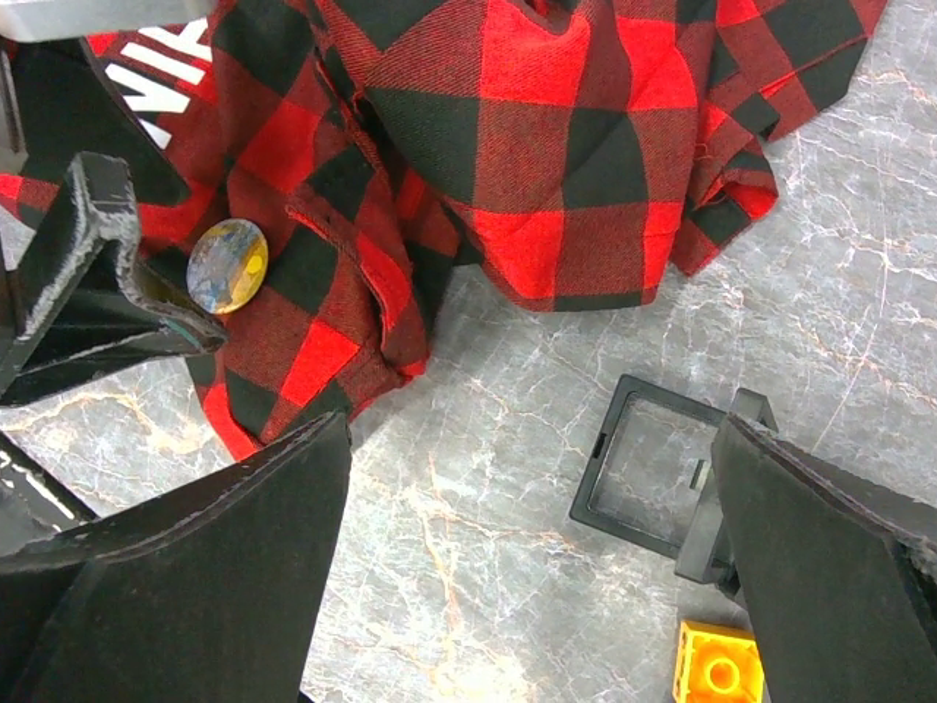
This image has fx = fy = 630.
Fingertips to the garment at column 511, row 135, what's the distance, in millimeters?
113 mm

